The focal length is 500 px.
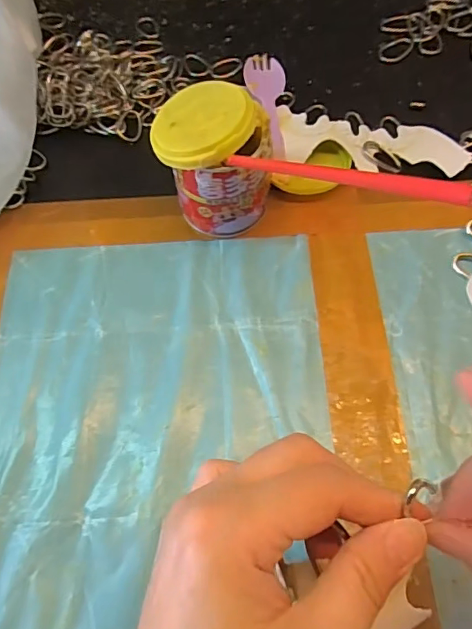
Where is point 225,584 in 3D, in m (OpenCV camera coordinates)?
(-0.003, 0.076, 0.139)

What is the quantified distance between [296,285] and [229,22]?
27.7cm

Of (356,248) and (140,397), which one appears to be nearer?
(140,397)

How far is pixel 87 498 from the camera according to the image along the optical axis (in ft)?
0.93

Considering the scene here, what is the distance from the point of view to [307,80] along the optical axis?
1.371ft

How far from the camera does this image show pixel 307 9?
1.489ft

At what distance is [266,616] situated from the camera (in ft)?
0.47

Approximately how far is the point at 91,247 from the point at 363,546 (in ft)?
0.90

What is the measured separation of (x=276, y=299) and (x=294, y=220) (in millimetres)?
64

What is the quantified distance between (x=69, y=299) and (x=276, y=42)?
0.29 m

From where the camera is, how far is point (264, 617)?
0.14 m

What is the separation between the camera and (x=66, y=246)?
360mm

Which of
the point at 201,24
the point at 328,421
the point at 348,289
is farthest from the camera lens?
the point at 201,24

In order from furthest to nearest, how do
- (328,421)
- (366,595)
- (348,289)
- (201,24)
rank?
(201,24) → (348,289) → (328,421) → (366,595)

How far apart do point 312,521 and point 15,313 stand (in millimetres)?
263

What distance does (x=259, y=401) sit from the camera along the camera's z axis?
302mm

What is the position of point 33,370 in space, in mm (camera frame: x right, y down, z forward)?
(-131, 36, 320)

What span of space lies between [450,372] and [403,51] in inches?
11.24

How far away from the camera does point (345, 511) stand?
157 mm

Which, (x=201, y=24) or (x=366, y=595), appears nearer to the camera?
(x=366, y=595)

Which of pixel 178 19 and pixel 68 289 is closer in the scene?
pixel 68 289

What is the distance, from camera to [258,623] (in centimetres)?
13.9

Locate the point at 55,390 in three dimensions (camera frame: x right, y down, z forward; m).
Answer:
(-0.114, 0.048, 0.313)
